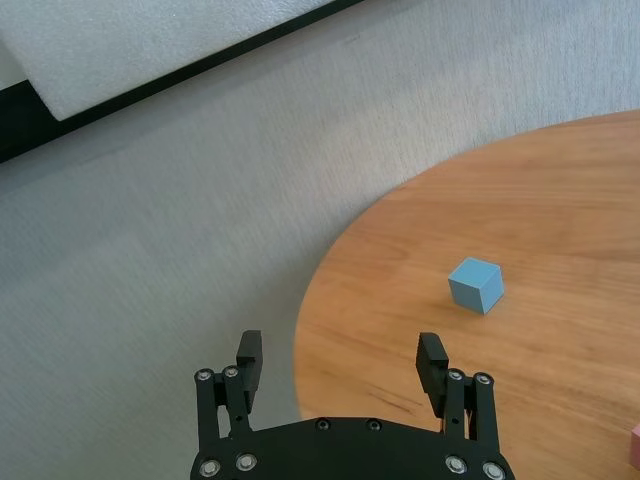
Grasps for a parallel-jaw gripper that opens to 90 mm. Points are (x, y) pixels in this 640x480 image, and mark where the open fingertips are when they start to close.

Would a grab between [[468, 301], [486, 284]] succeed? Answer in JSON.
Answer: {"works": false, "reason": "too_narrow"}

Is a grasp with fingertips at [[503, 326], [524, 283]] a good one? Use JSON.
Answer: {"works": false, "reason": "slips"}

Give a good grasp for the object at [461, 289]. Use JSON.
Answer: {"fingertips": [[467, 315], [505, 278]]}

